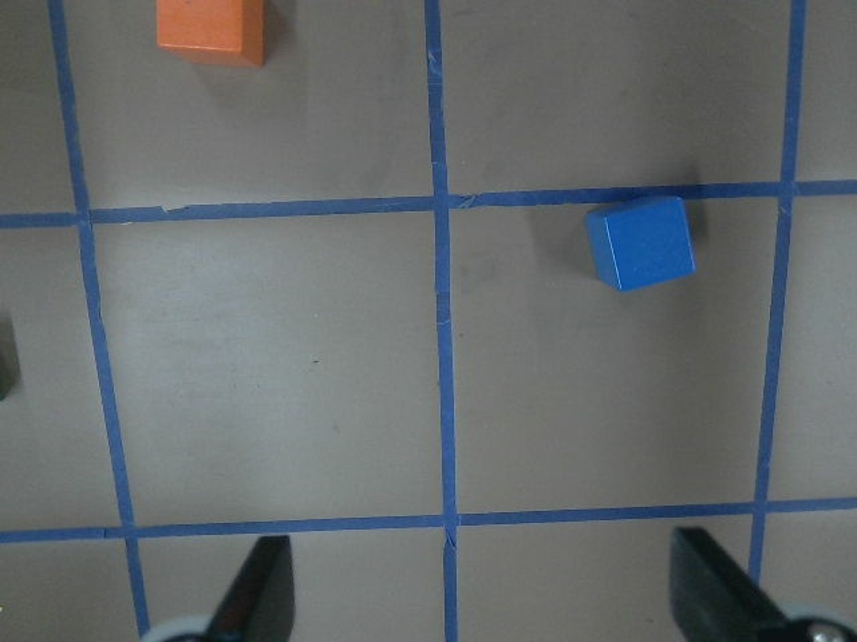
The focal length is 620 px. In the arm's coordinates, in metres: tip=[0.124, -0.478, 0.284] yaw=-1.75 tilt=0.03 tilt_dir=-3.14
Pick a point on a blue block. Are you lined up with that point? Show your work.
Blue block: at (640, 246)
Spot straight below the gripper: (446, 344)
Error right in the image ≈ 0.120 m
Error up in the image ≈ 0.068 m
Image right, in the arm's axes = (cos(yaw), sin(yaw)) = (cos(-1.75), sin(-1.75)) = (-0.178, -0.984)
Image up, in the arm's axes = (-sin(yaw), cos(yaw)) = (0.984, -0.178)
Move = error right × image right + error up × image up = 0.120 × (-0.178, -0.984) + 0.068 × (0.984, -0.178) = (0.046, -0.130) m
Goal = tip + move = (0.124, -0.478) + (0.046, -0.130) = (0.170, -0.608) m
Distance to move = √(0.046² + (-0.130)²) = 0.138 m
Lined up (within 0.02 m)? 0.138 ≥ 0.02, so no
